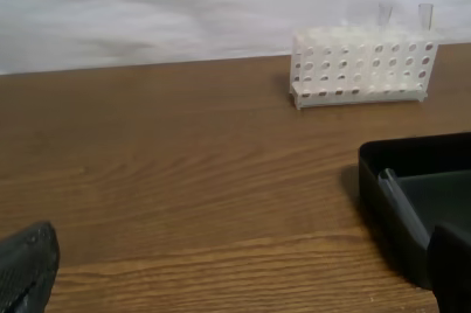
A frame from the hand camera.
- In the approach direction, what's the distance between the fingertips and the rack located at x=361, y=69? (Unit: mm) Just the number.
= 386
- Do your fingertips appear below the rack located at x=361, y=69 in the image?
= yes
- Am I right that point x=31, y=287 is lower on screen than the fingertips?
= yes
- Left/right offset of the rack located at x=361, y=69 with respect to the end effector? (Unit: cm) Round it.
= right: 14
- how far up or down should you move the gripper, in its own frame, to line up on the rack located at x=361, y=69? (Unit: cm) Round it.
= down: 10
